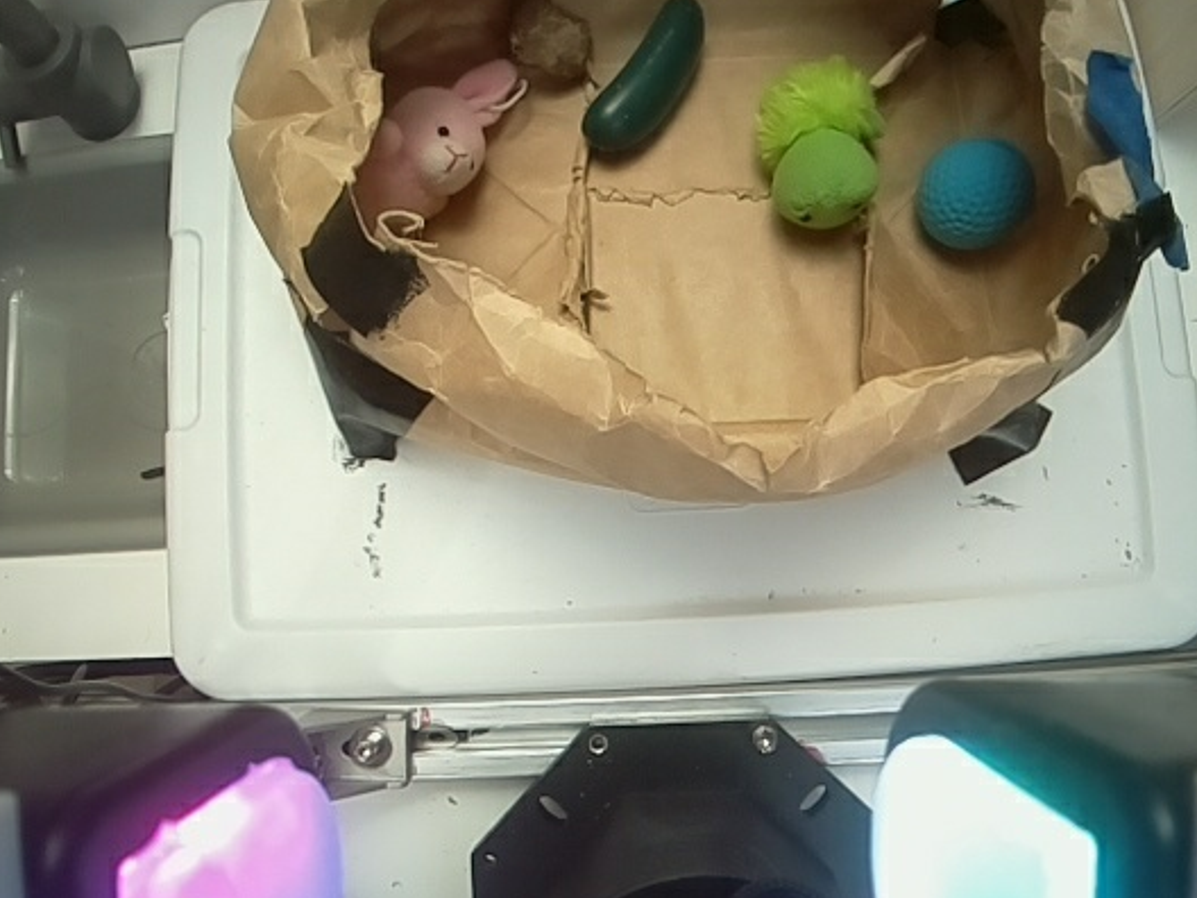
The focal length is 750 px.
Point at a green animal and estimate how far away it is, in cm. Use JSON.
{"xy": [819, 141], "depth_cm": 26.0}
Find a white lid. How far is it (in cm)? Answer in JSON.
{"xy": [685, 590], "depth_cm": 29.5}
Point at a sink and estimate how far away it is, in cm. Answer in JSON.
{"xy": [17, 366], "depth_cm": 36.9}
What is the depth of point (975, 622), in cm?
28.9
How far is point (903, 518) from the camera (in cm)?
29.5
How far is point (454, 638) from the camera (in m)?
0.296
